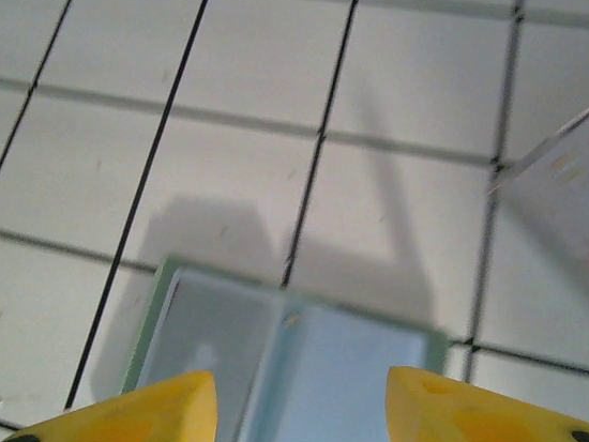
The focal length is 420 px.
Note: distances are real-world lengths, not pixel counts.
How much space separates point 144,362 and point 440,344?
0.155 meters

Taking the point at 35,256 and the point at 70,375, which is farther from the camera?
the point at 35,256

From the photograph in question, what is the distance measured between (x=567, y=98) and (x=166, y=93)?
239 millimetres

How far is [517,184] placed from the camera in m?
0.222

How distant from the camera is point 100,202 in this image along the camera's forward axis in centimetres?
25.5

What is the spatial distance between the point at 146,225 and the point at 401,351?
0.521 ft

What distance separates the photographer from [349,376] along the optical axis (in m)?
0.210

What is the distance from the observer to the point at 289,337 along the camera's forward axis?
219mm

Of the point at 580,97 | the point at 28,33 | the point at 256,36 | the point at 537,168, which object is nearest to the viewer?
the point at 537,168

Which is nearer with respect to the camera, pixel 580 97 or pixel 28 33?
pixel 580 97

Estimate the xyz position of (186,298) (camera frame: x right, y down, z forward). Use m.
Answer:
(-0.058, 0.042, 0.226)

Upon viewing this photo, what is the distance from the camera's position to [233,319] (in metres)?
0.221

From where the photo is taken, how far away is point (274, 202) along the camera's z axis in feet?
0.798

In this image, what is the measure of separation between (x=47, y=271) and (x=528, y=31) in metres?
0.321

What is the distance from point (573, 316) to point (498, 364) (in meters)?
0.045

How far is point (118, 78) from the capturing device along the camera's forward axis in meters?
0.279

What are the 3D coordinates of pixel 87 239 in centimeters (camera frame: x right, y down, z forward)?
(-12.3, 1.1, 24.9)

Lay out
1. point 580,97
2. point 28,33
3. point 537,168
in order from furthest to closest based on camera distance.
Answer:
point 28,33 → point 580,97 → point 537,168

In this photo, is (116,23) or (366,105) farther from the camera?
(116,23)

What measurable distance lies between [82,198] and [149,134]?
5.7cm

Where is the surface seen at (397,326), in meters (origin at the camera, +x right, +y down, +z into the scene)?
(0.053, 0.055, 0.216)

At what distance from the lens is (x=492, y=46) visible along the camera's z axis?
0.257 meters

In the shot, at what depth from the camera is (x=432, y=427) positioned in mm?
64
